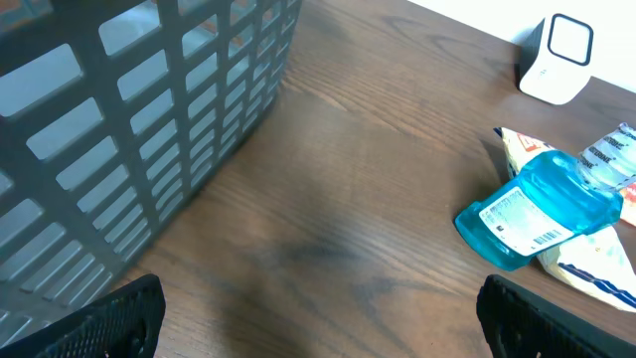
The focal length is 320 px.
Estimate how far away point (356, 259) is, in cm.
31.2
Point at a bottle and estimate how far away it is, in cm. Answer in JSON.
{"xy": [559, 202], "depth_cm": 25.6}
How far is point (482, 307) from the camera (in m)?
0.09
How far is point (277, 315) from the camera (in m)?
0.27
